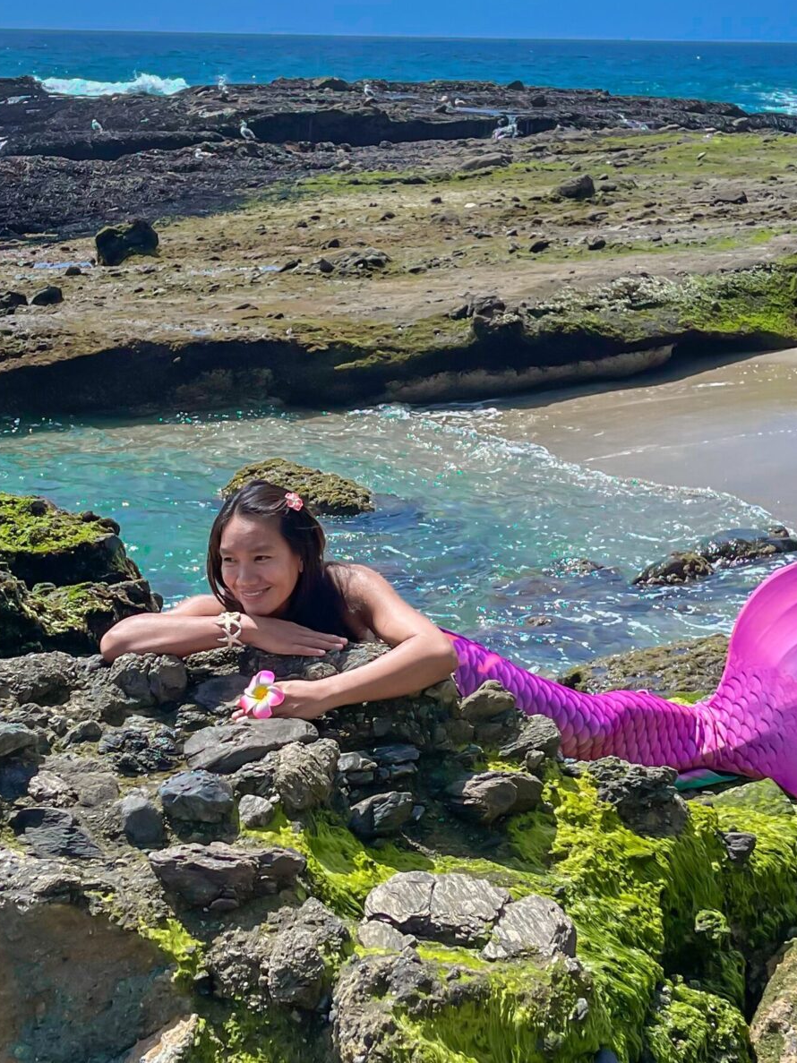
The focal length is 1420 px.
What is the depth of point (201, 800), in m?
2.945
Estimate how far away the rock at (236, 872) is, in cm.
275.2
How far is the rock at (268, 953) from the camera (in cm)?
262.5
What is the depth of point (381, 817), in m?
3.213
